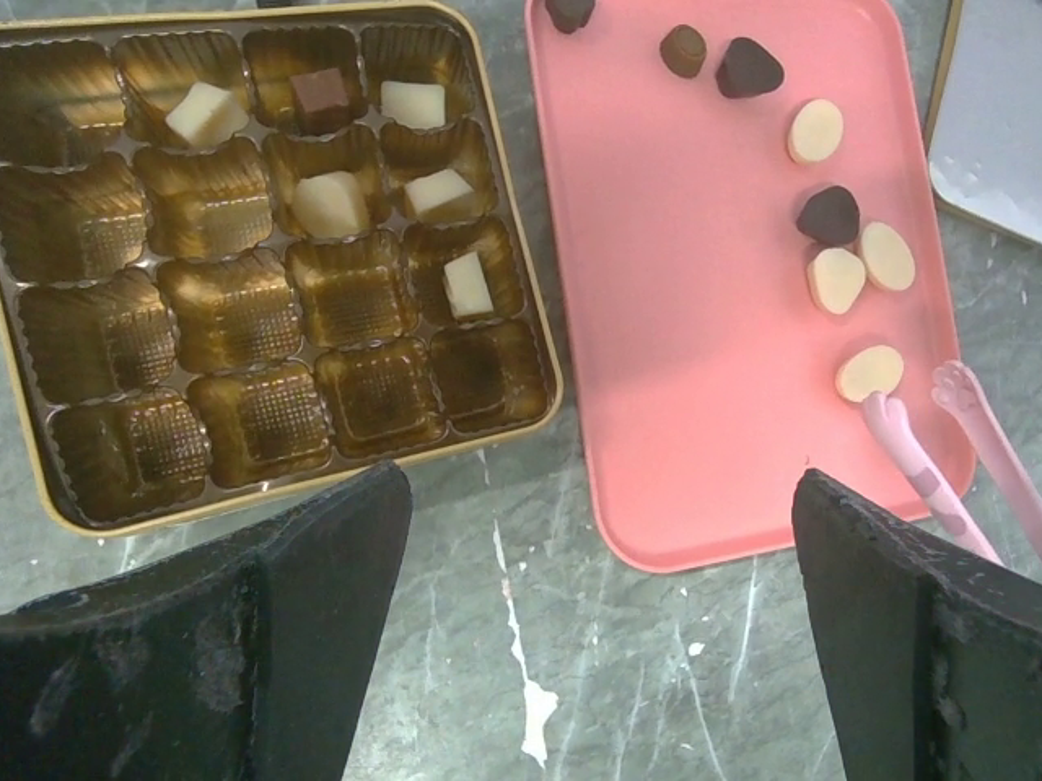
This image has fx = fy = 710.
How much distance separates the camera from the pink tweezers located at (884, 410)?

about 38.1cm

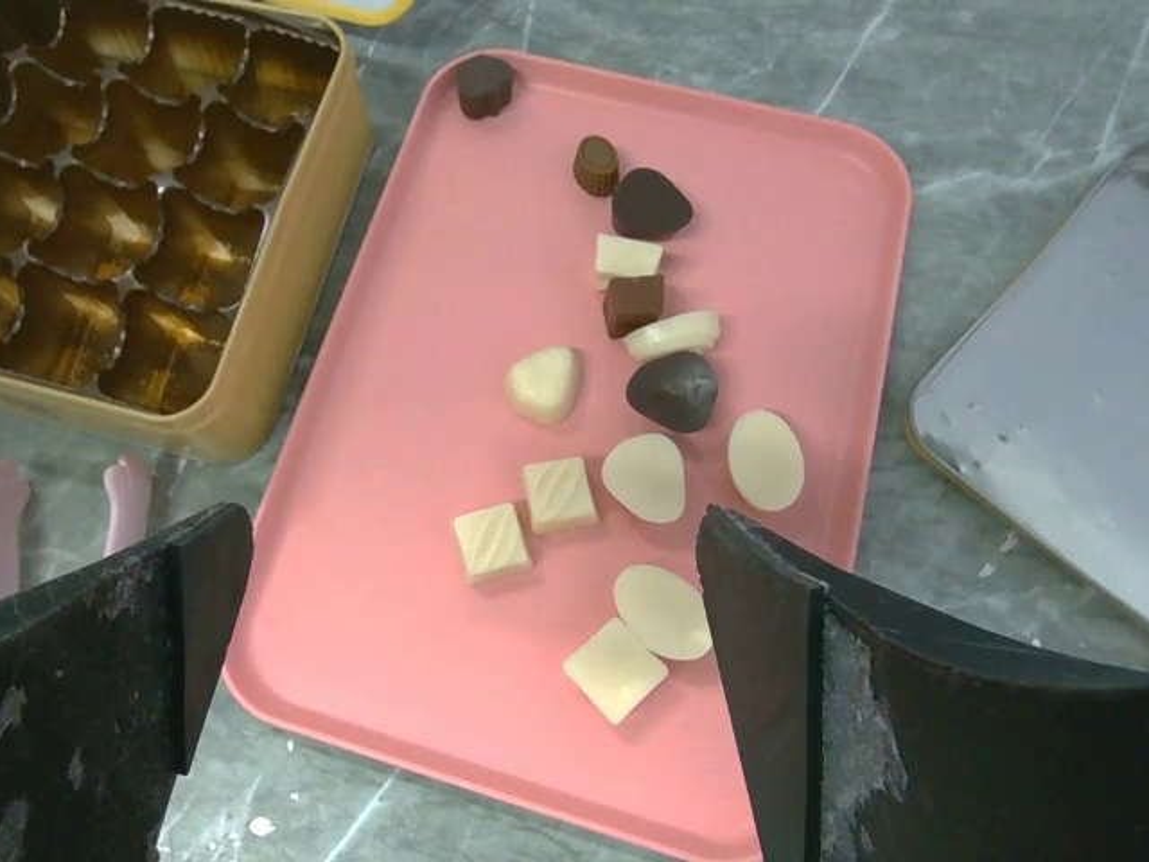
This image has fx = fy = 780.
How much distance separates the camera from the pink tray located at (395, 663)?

about 29.2cm

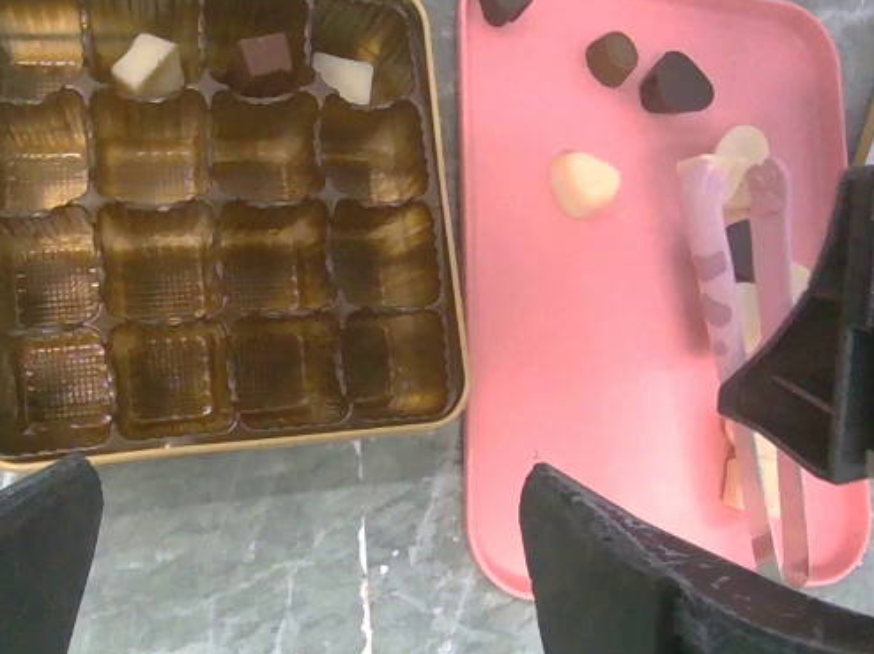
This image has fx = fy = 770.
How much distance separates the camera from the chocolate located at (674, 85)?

about 37.7cm

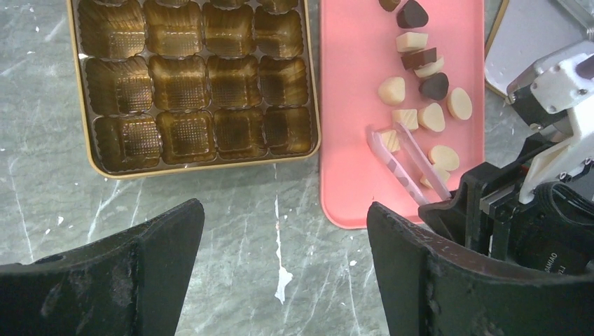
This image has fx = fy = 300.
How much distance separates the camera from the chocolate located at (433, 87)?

about 34.7cm

